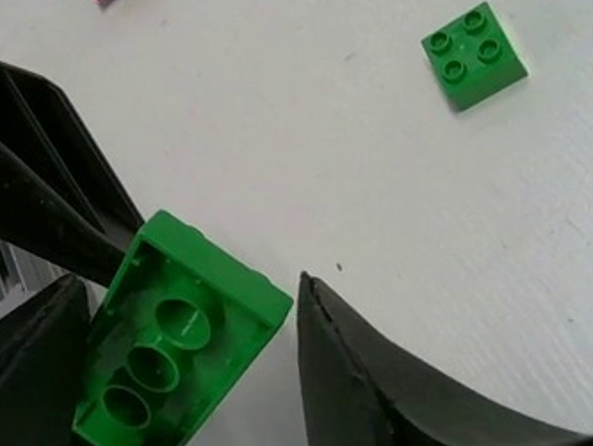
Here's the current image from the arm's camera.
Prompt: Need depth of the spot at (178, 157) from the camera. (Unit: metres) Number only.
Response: 0.404

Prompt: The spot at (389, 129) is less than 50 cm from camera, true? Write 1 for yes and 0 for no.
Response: 1

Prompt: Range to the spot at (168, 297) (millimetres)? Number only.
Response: 136

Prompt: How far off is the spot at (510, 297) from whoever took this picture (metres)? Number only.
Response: 0.291

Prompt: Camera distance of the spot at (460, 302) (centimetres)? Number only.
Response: 30.1

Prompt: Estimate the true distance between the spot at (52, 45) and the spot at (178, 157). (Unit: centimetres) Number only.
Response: 17.3

